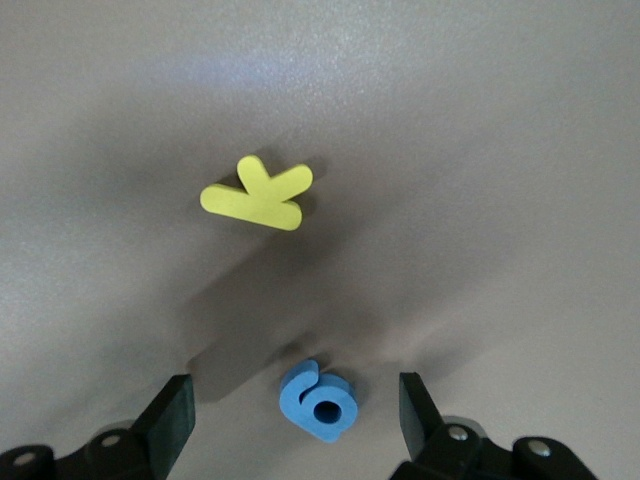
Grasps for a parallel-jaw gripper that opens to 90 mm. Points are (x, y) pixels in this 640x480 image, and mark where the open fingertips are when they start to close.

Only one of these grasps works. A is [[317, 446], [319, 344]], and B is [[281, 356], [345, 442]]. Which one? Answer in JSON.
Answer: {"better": "B", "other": "slips"}

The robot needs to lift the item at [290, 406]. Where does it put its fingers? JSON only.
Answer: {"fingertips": [[281, 436], [356, 357]]}

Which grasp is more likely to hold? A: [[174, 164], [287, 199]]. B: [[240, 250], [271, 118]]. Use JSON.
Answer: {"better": "B", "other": "finger_hits_object"}

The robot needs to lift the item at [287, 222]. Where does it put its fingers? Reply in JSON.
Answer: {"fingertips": [[244, 249], [272, 121]]}

